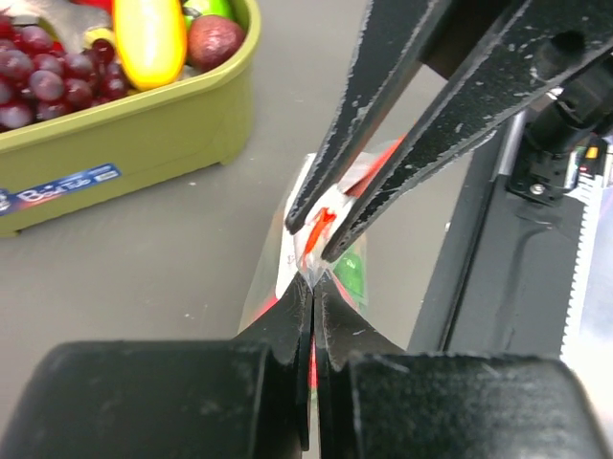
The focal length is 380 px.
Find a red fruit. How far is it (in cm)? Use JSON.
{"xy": [215, 37], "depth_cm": 32.0}
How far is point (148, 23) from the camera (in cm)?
29.4
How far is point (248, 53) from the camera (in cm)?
31.1
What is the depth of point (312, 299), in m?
0.113
